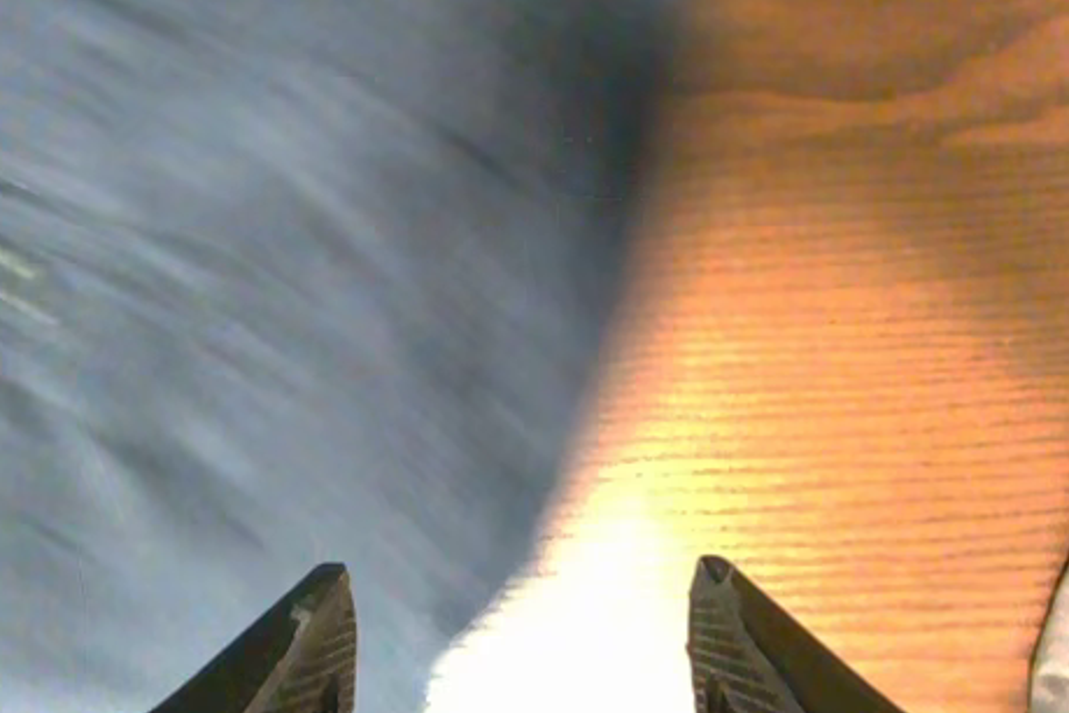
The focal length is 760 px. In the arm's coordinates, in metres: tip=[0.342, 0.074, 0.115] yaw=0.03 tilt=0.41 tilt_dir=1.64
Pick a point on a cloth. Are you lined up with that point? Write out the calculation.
Cloth: pixel (215, 168)
Where the gripper would land: (527, 458)
Offset right in the image ≈ -0.091 m
Offset up in the image ≈ 0.083 m
Image right, in the arm's axes = (cos(yaw), sin(yaw)) = (cos(0.03), sin(0.03)) = (1.000, 0.030)
Image up, in the arm's axes = (-sin(yaw), cos(yaw)) = (-0.030, 1.000)
Move = offset right * image right + offset up * image up = -0.091 * (1.000, 0.030) + 0.083 * (-0.030, 1.000) = (-0.093, 0.080) m
Target = tip + move = (0.342, 0.074) + (-0.093, 0.080) = (0.249, 0.154) m
Length of the move = sqrt((-0.093)^2 + 0.080^2) = 0.123 m
Lined up (within 0.02 m)? 0.123 >= 0.02, so no
